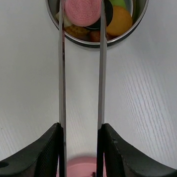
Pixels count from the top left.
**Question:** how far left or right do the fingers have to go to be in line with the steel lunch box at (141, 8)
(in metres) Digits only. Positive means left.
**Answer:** -0.068

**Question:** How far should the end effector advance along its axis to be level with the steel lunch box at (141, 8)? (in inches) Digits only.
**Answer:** 5.6

